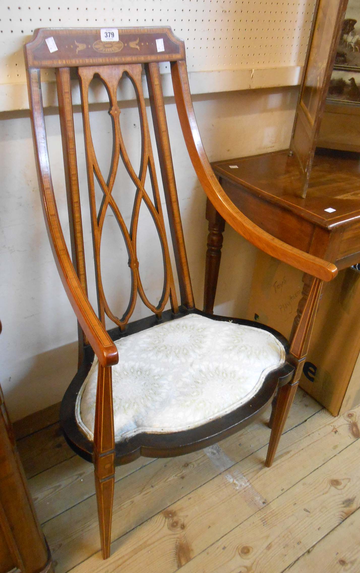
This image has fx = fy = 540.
greater longest dimension the cream damask cushion at <181, 376> vs the chair back splat at <112, 74>: The chair back splat
the chair seat frame at <173, 438> end-to-end length: 1.7 feet
physical length of the mahogany chair at <181, 340>: 3.3 feet
width across the mahogany chair at <181, 340>: 2.0 feet
